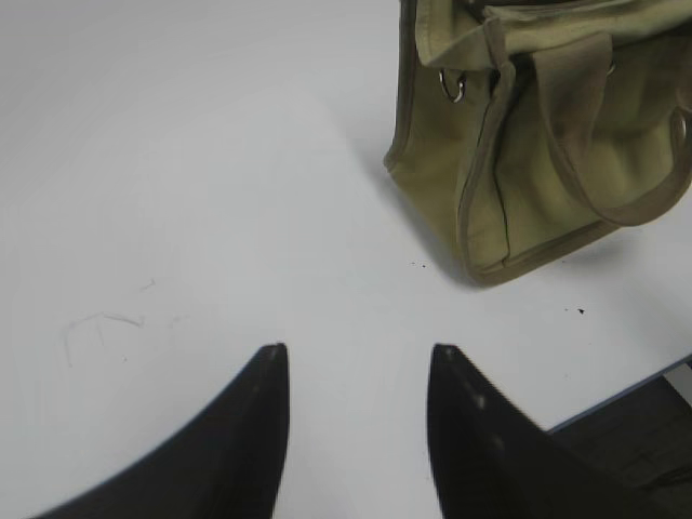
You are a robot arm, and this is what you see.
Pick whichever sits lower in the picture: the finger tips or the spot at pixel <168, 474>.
the spot at pixel <168, 474>
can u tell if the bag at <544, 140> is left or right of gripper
right
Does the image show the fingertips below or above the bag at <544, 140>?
below
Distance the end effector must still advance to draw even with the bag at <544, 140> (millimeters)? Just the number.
219
